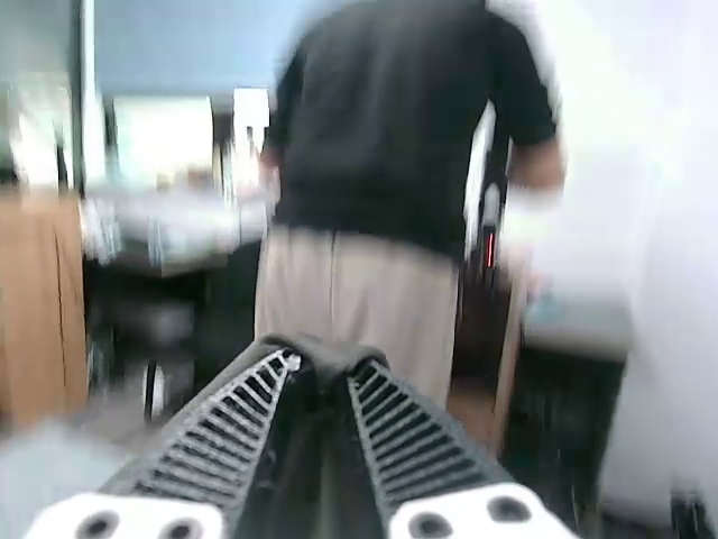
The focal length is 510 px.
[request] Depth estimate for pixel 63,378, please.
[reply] approximately 2.01 meters
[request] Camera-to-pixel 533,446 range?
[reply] approximately 1.70 meters
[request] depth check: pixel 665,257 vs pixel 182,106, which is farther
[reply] pixel 182,106
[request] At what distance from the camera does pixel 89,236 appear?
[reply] approximately 2.09 meters
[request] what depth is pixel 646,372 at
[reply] approximately 1.61 meters
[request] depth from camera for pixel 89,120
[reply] approximately 2.72 meters
